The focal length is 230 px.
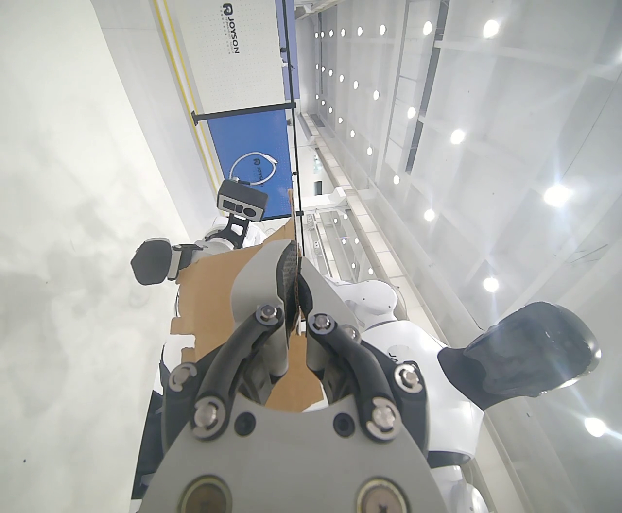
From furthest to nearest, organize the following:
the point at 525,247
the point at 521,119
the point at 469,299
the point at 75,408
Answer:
the point at 469,299, the point at 525,247, the point at 521,119, the point at 75,408

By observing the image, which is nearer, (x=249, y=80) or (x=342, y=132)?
(x=249, y=80)

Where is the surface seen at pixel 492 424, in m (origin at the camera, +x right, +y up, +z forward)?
(3.396, -2.859, 3.742)

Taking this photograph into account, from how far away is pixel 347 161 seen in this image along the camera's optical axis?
702.6 centimetres

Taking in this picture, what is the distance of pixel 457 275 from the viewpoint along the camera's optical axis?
4.30 metres

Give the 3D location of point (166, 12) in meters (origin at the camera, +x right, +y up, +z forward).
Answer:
(-1.226, 2.338, 1.967)

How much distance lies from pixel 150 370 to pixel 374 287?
576 mm

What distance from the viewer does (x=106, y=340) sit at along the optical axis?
0.35 m

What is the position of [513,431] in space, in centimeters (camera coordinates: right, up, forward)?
(357.4, -281.0, 346.1)

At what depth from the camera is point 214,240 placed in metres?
0.37

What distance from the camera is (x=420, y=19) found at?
3760mm

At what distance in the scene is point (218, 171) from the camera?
10.264 ft

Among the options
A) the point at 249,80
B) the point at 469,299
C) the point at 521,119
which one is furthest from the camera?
the point at 469,299

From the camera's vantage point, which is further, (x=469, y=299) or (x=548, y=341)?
(x=469, y=299)

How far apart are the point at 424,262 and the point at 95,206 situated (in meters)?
5.49

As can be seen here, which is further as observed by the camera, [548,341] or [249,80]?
[249,80]

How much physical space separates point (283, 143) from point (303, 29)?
17.534ft

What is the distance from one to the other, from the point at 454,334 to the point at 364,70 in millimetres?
6337

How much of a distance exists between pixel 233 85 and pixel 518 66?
366.3 cm

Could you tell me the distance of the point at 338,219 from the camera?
22.930 ft

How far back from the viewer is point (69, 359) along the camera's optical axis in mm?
280

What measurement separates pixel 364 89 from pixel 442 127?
8.727 ft

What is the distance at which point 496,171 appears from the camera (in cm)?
335.9
